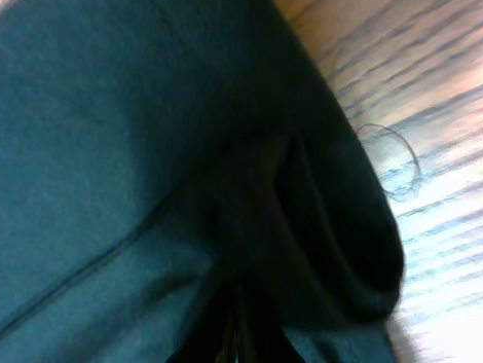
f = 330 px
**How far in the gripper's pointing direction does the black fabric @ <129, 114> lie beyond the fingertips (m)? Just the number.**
0.018

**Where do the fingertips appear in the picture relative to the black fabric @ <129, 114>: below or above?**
below

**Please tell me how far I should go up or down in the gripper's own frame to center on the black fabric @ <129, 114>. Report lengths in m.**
0.049 up

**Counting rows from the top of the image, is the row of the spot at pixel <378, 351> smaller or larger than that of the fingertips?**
larger

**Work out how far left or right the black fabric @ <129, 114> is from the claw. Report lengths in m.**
0.029 to the left

